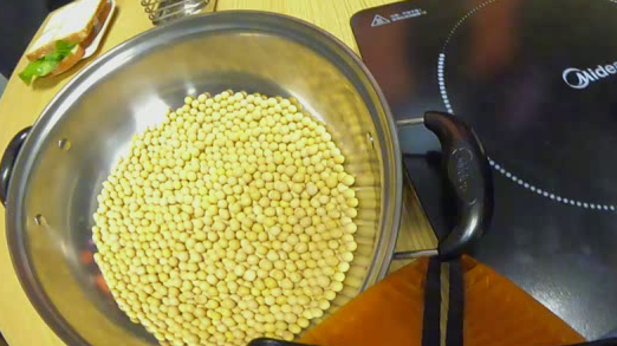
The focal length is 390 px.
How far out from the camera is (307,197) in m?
0.202

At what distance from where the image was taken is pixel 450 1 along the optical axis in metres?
0.215

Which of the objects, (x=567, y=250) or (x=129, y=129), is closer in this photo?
(x=567, y=250)

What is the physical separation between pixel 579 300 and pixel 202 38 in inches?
10.80

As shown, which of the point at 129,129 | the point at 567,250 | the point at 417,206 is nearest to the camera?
the point at 567,250

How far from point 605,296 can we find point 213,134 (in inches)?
9.32

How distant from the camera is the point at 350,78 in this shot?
18.3 cm

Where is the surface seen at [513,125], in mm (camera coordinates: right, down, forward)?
(101, -24, 164)

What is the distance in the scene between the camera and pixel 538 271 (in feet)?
0.438

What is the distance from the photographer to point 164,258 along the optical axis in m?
0.209

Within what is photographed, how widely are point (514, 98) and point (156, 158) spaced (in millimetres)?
228

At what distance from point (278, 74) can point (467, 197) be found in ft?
0.501

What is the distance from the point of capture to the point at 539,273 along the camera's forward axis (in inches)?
5.23

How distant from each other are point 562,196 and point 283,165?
14.7cm

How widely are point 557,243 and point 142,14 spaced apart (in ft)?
1.653

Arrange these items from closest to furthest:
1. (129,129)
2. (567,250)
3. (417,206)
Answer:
(567,250) < (417,206) < (129,129)

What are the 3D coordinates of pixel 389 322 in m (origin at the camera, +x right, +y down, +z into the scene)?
(0.019, 0.050, 0.100)

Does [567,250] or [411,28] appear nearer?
[567,250]

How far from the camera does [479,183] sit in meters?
0.131

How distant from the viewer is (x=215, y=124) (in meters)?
0.243

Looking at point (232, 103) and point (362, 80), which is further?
point (232, 103)

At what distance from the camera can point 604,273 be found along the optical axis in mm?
121

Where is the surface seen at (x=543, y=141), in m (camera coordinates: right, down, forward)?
(0.112, -0.013, 0.155)
